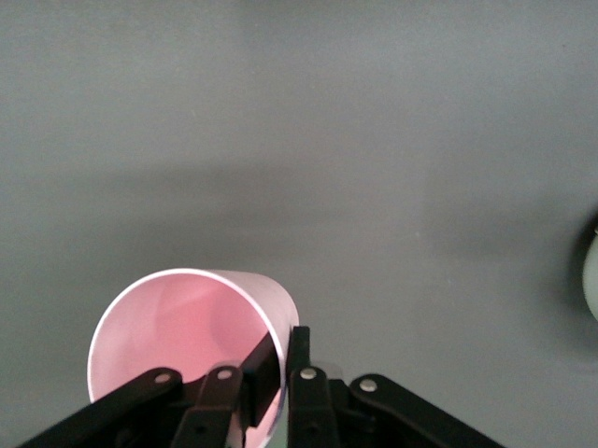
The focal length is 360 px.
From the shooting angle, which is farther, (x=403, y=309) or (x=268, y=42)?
(x=403, y=309)

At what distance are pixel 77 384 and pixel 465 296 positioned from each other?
608mm

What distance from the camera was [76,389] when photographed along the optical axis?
1.894 feet

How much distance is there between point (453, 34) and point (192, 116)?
0.294 metres

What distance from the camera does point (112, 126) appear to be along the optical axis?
41.6cm

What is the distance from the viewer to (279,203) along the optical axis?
447 millimetres

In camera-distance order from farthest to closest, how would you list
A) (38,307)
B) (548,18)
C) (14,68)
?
(38,307) > (14,68) > (548,18)

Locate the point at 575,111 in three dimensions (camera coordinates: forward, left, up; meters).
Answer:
(0.396, -0.303, 0.126)

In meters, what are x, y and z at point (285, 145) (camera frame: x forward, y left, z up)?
(0.419, 0.019, 0.093)

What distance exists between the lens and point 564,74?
382 millimetres

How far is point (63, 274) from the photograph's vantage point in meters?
0.495

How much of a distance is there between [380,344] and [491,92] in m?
0.358

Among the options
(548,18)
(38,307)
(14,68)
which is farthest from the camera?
(38,307)

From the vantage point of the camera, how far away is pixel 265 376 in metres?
0.127

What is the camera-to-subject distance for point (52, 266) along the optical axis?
491 mm

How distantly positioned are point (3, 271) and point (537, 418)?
0.830m

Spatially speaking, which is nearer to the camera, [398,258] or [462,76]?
[462,76]

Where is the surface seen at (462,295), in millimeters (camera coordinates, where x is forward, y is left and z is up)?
(490, -220, -95)

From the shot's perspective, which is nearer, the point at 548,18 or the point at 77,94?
the point at 548,18

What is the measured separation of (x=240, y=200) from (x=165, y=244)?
0.392 feet

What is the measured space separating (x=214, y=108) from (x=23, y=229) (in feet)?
1.005

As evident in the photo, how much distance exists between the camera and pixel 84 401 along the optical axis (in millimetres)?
586

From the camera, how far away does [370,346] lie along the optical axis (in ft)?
1.728
